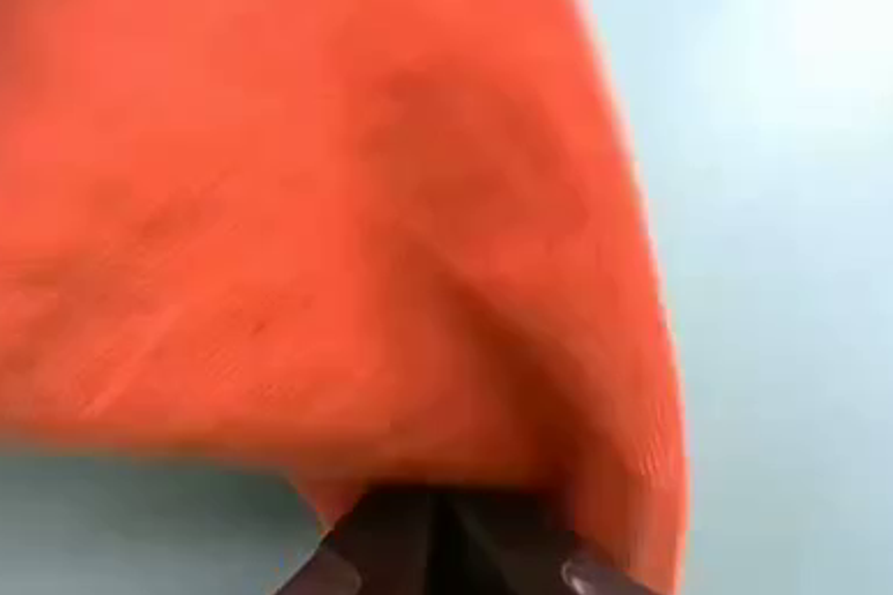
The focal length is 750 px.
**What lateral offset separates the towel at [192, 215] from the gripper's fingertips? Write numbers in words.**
Left by three centimetres.

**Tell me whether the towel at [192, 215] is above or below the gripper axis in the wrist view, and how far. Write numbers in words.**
Up by four centimetres.

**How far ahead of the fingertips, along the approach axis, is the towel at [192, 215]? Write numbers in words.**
One centimetre.

